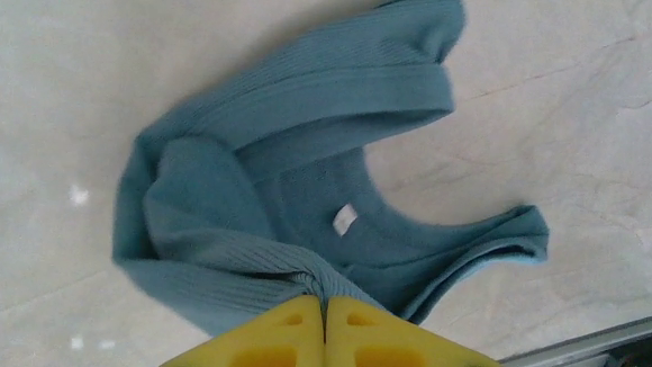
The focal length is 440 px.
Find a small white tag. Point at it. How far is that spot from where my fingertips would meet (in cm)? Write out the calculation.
Where the fingertips would meet: pixel (325, 321), depth ~ 9.3 cm
Small white tag: pixel (345, 216), depth ~ 25.0 cm
Ahead = object depth - fingertip depth = 25.0 - 9.3 = 15.7 cm
Right of the fingertips ~ 1.3 cm
Down from the fingertips ~ 0.0 cm
Total distance = sqrt(ahead**2 + right**2 + down**2) = sqrt(15.7**2 + 1.3**2 + 0.0**2) = 15.8 cm
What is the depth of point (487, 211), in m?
0.288
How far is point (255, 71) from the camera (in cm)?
19.3
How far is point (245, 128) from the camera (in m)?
0.198
